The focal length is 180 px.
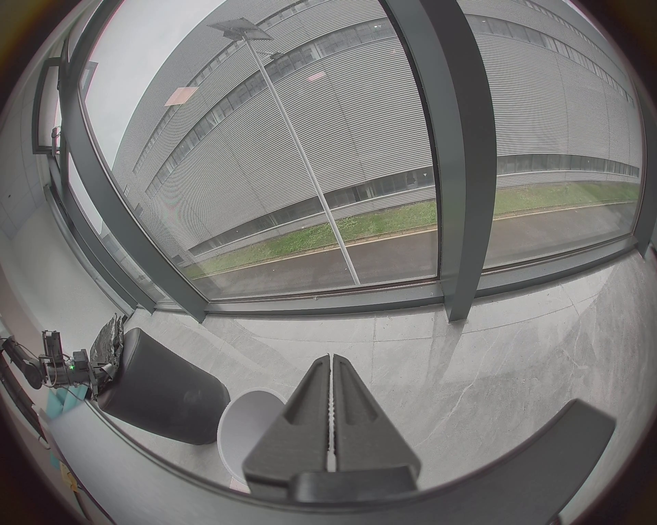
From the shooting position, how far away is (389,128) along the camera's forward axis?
1.125 ft

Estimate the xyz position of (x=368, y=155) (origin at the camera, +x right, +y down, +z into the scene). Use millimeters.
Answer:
(98, -271, 399)

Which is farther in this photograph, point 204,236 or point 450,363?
point 204,236

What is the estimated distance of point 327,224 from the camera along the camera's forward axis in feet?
1.83

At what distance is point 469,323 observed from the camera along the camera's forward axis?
1.570ft

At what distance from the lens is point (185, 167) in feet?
1.59

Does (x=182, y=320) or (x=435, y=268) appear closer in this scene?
(x=435, y=268)

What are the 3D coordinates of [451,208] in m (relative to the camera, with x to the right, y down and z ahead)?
(0.281, -0.127, 0.347)

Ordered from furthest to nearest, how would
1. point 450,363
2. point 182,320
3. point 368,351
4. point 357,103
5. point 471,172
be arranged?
point 182,320 > point 368,351 > point 450,363 > point 357,103 > point 471,172

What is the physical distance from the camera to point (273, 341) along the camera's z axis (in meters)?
0.73

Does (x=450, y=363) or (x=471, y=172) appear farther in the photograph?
(x=450, y=363)

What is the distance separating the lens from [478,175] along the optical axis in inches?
8.99

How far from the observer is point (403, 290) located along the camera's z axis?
0.63m

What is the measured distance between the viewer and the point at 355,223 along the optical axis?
536mm

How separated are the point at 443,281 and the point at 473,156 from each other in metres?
0.43

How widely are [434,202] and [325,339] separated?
598 millimetres

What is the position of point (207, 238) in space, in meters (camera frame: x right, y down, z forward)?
(-0.550, -0.116, 0.703)

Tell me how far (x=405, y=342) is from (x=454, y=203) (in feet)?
1.46

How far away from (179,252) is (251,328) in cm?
60.6

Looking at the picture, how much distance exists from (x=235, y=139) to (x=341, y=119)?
0.31 metres

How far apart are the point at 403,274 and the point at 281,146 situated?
0.58 m

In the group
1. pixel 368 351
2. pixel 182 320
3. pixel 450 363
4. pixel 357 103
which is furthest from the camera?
pixel 182 320

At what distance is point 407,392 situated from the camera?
0.42 metres
